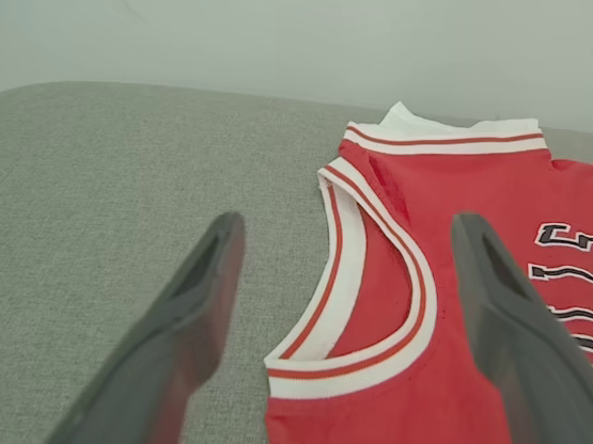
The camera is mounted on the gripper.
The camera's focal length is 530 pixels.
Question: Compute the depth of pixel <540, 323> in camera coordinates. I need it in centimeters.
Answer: 7.8

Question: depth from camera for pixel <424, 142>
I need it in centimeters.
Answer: 35.9

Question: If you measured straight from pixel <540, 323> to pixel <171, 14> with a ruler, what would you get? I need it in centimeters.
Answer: 58.9

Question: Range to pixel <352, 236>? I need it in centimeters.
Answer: 30.8

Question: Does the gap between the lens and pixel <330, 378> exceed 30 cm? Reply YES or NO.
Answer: NO.

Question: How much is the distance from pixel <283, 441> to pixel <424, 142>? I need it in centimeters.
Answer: 22.2

